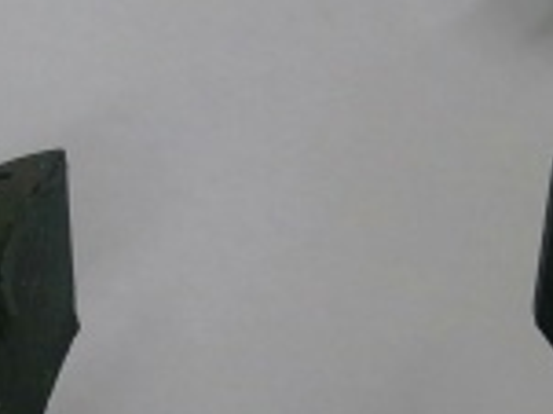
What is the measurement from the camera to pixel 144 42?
0.721ft

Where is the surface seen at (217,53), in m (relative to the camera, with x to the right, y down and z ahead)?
(-0.017, -0.045, 0.232)

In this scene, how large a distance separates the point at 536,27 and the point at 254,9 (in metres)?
0.14

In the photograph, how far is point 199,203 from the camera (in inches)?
7.98

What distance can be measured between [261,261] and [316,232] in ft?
0.07

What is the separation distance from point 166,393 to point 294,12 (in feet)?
0.45

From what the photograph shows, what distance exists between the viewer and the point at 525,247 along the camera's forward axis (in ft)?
0.85

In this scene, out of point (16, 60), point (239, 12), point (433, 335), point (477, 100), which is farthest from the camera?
point (477, 100)

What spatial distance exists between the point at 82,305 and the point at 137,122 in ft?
0.18

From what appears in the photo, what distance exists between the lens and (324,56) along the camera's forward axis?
254 mm

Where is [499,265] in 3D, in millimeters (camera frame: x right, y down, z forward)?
(68, 18, 248)

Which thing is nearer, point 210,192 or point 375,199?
point 210,192

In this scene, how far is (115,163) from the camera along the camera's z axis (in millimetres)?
195

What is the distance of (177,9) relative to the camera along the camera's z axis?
0.761 feet

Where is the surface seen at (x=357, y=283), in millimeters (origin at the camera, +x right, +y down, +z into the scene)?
(21, 21, 217)

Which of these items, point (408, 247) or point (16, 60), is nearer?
point (16, 60)

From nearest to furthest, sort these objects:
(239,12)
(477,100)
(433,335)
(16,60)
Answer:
1. (16,60)
2. (433,335)
3. (239,12)
4. (477,100)

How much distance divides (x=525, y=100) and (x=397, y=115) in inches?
2.68

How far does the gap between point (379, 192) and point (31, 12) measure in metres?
0.11

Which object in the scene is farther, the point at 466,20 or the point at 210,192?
the point at 466,20

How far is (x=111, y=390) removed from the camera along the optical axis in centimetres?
16.9

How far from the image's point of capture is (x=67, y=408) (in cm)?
16.2

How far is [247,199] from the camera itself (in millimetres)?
211
